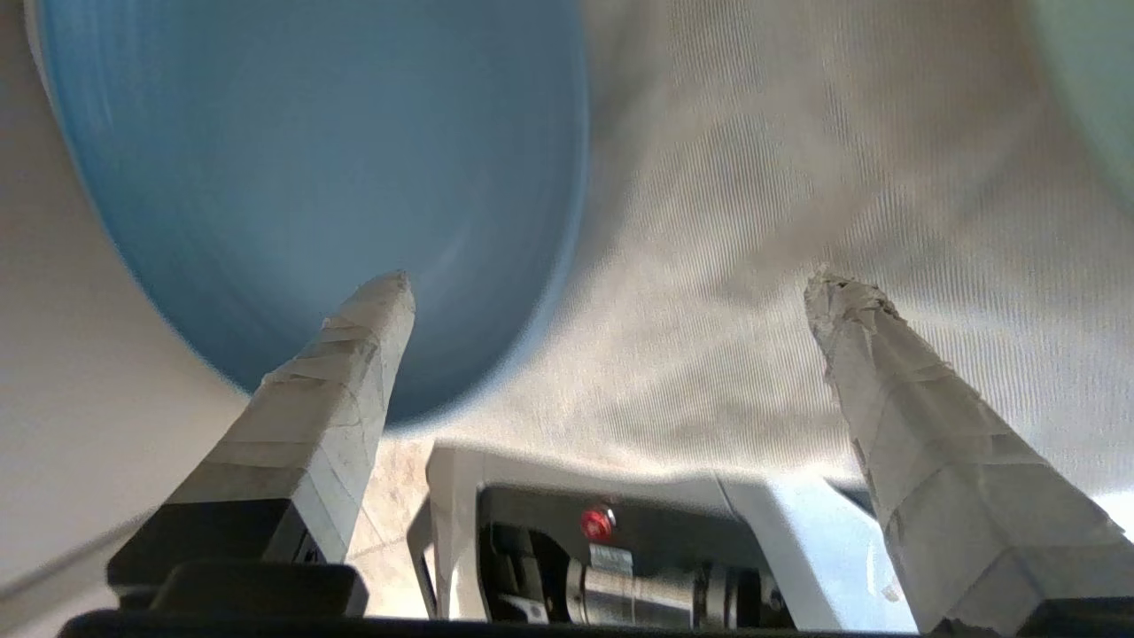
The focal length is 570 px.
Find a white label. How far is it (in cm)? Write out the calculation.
Location: (612, 559)
Edge pixels: (590, 554), (631, 563)
Size in pixels = sqrt((631 - 590)^2 + (563 - 554)^2) = 42 px
Actual size: about 3.7 cm
Depth = focal length * actual size / size in pixels = 570 * 3.7 / 42 = 50.2 cm
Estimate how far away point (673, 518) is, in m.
0.449
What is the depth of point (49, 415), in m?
0.212
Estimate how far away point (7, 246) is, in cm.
20.4
